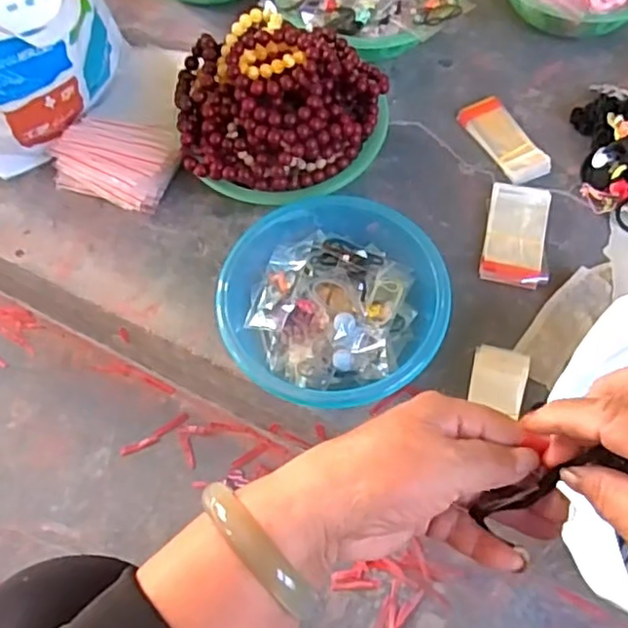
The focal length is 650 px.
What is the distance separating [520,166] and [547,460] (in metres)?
0.543

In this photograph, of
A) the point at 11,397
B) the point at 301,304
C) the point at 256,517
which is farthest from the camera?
the point at 11,397

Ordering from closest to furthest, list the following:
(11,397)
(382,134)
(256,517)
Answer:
(256,517) < (382,134) < (11,397)

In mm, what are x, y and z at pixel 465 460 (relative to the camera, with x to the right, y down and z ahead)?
(65, 63, 272)

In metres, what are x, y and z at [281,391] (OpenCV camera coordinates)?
(-0.030, 0.074, 0.612)

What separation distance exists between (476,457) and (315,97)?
0.500 m

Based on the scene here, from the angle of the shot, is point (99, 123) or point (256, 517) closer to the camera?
point (256, 517)

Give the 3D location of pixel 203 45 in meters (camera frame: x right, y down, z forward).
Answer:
(-0.120, -0.295, 0.723)

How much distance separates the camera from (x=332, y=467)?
27.6 centimetres

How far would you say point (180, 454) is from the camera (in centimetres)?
83.9

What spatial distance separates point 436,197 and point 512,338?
19.8 centimetres

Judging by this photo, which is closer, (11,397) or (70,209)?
(70,209)

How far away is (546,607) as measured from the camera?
0.734 m

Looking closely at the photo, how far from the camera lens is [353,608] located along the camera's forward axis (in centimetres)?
74.6

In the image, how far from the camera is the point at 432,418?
0.290 meters

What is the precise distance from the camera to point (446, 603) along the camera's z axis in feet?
2.444

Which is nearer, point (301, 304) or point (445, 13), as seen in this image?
point (301, 304)

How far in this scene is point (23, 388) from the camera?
0.899 m

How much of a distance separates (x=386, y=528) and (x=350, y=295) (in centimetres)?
40.3

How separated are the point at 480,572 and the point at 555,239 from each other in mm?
403

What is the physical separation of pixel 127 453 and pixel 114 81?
0.479 metres

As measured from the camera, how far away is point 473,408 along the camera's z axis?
30.3 centimetres

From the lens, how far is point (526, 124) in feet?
2.660
